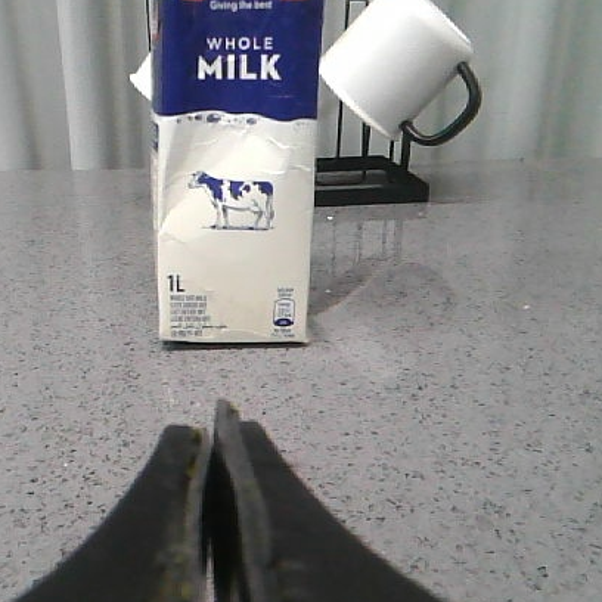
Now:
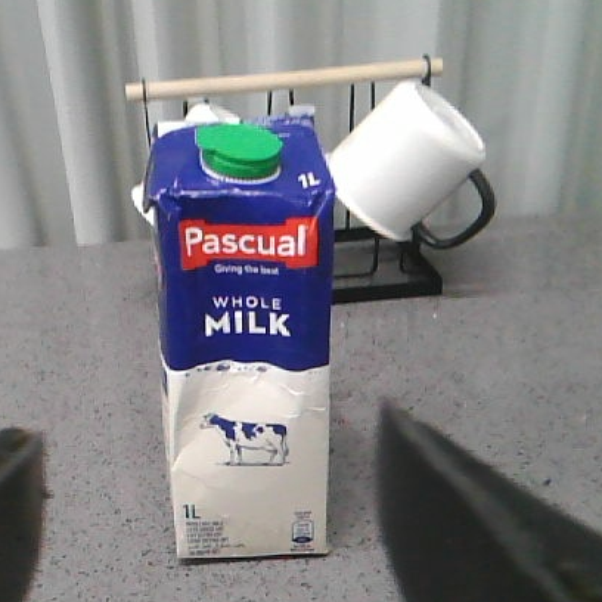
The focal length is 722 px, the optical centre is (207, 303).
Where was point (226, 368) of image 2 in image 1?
[216, 119]
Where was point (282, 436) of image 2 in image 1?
[268, 195]
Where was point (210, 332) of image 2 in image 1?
[202, 76]
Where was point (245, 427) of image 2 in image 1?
[232, 185]
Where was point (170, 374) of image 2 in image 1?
[161, 125]
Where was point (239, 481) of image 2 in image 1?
[224, 248]
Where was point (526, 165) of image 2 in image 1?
[510, 111]
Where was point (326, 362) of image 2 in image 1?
[314, 115]
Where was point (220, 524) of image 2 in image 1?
[204, 299]
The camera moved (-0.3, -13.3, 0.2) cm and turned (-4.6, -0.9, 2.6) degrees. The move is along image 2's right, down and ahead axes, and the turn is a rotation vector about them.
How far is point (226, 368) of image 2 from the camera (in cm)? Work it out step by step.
In image 1: (216, 119)
Lens distortion: small
Corrected for the turn = (216, 119) rotated by (4.6, 0.9, -2.6) degrees = (218, 55)
Disparity in y = 55 - 368 = -313 px
Pixels from centre = 55 - 303 = -248 px
Depth = (focal length × move down - pixels from centre × move ahead) / disparity = (722 × (-13.3) - (-248) × 0.2) / (-313) = (-9602.6 - (-49.6)) / (-313) = -9553 / (-313) = 30.5 cm
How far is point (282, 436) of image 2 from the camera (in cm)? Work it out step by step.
In image 1: (268, 195)
Lens distortion: small
Corrected for the turn = (268, 195) rotated by (4.6, 0.9, -2.6) degrees = (274, 132)
Disparity in y = 132 - 436 = -304 px
Pixels from centre = 132 - 303 = -171 px
Depth = (focal length × move down - pixels from centre × move ahead) / disparity = (722 × (-13.3) - (-171) × 0.2) / (-304) = (-9602.6 - (-34.2)) / (-304) = -9568.4 / (-304) = 31.5 cm
